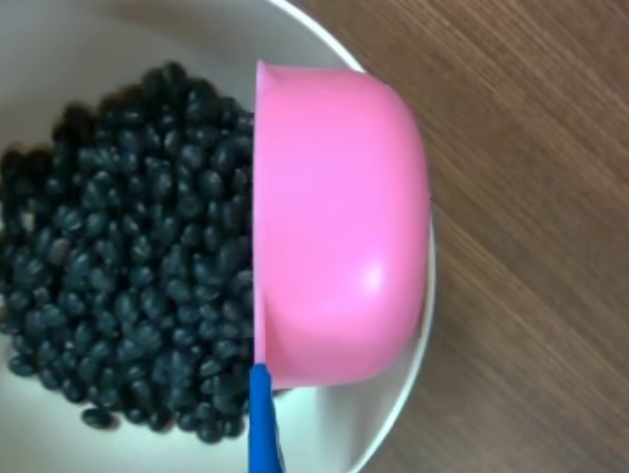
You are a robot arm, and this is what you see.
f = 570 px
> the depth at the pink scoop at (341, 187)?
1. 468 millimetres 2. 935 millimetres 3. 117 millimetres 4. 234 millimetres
3
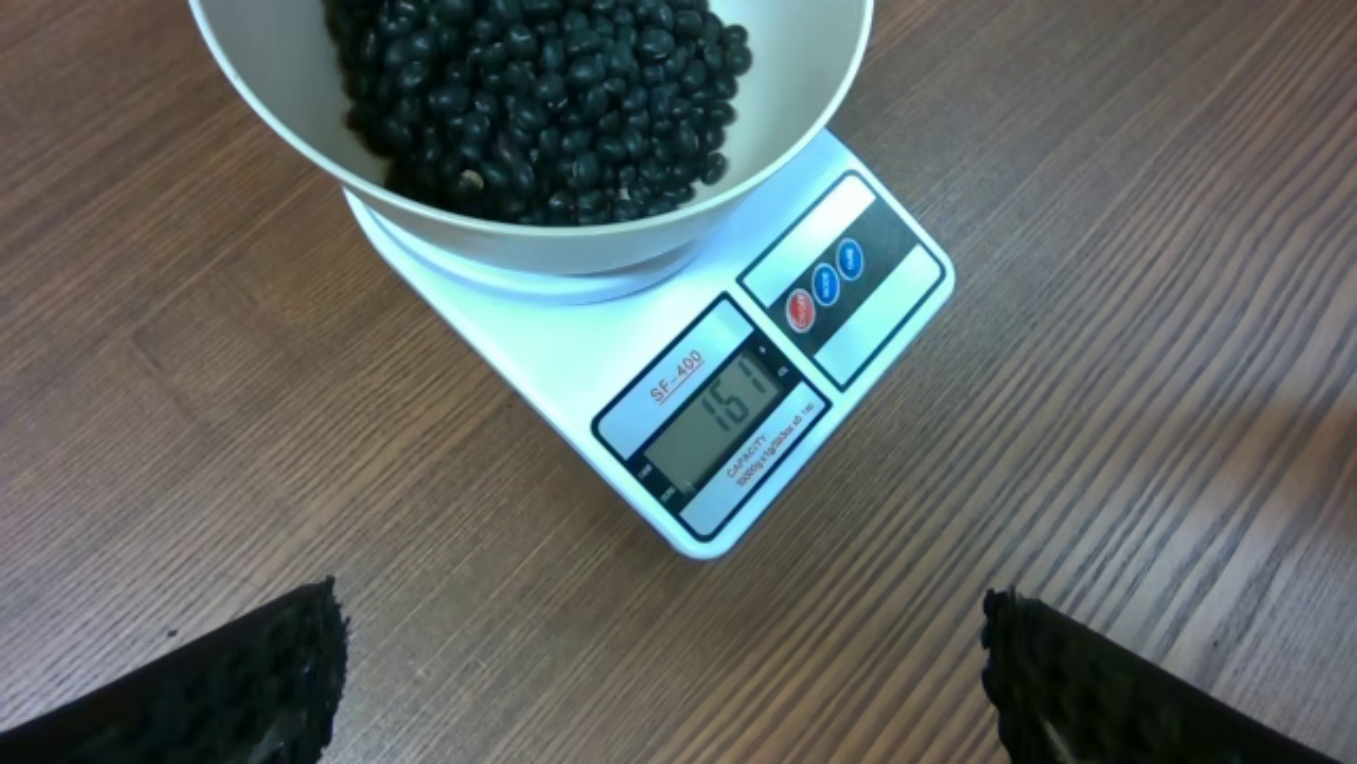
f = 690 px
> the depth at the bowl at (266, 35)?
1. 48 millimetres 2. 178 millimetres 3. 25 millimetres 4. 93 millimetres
2
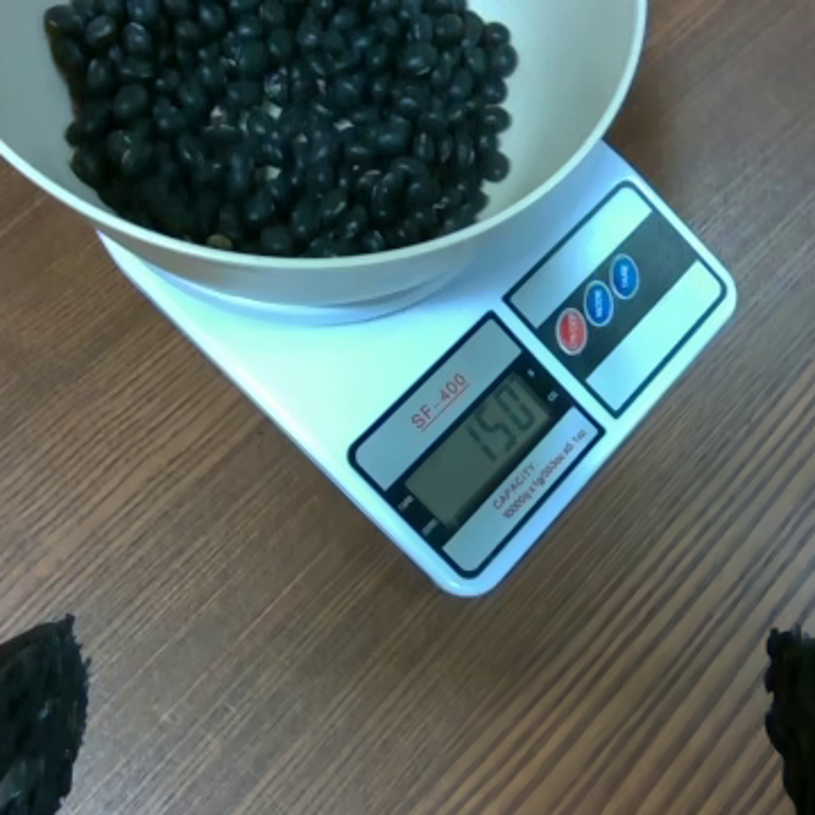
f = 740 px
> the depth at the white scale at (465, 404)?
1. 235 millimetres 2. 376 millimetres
1
